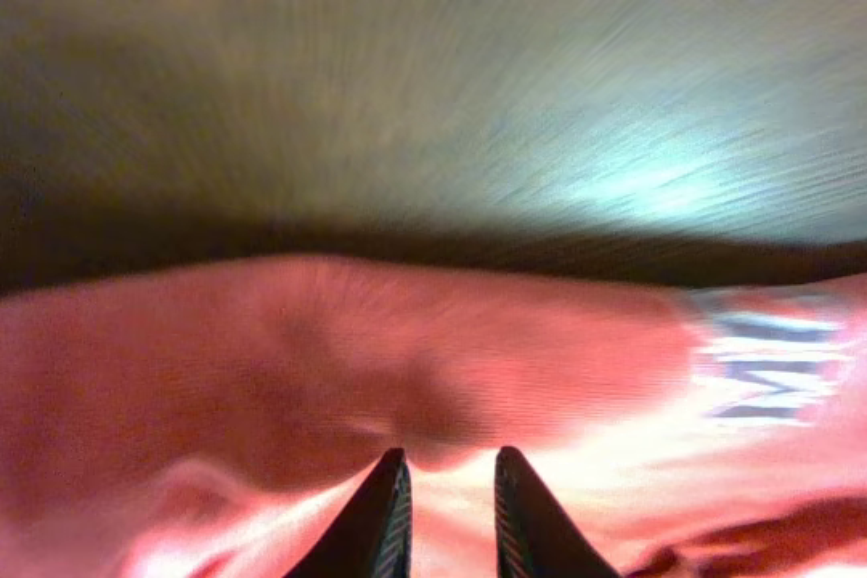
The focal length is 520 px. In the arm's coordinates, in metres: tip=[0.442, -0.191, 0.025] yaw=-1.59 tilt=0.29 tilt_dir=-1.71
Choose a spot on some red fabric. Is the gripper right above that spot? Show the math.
Red fabric: at (179, 403)
Spot straight below the gripper: (422, 395)
Offset right in the image ≈ -0.047 m
Offset up in the image ≈ 0.008 m
Image right, in the arm's axes = (cos(yaw), sin(yaw)) = (cos(-1.59), sin(-1.59)) = (-0.019, -1.000)
Image up, in the arm's axes = (-sin(yaw), cos(yaw)) = (1.000, -0.019)
Move = offset right * image right + offset up * image up = -0.047 * (-0.019, -1.000) + 0.008 * (1.000, -0.019) = (0.009, 0.047) m
Goal = tip + move = (0.442, -0.191) + (0.009, 0.047) = (0.451, -0.144) m
Distance to move = sqrt(0.009^2 + 0.047^2) = 0.048 m
Lined up (within 0.02 m)? 0.048 >= 0.02, so no
